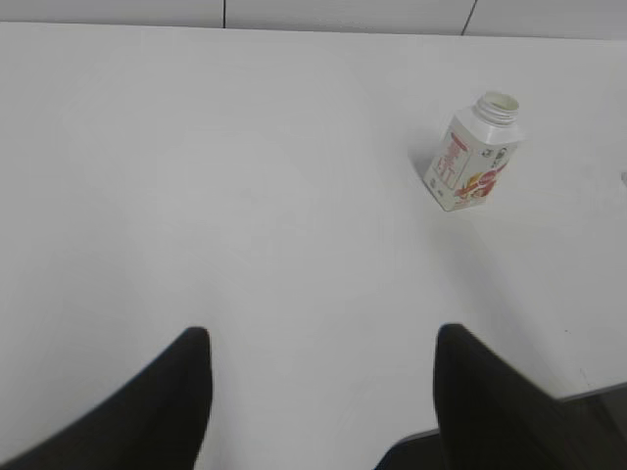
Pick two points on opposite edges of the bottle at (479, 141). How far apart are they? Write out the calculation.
Real size ≈ 11.4 cm
Edges: (440, 205), (508, 95)
Apparent size = √((508 - 440)² + (205 - 95)²) = 129 px
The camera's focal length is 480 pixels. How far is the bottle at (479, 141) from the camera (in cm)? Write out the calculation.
Distance = focal length · real size / apparent size = 480 · 11.4 / 129 = 42.4 cm
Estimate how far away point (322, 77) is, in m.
0.582
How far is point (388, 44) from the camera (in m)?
0.649
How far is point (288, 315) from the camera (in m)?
0.366
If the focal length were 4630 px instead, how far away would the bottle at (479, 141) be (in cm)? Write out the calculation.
Distance = focal length · real size / apparent size = 4630 · 11.4 / 129 = 409.2 cm
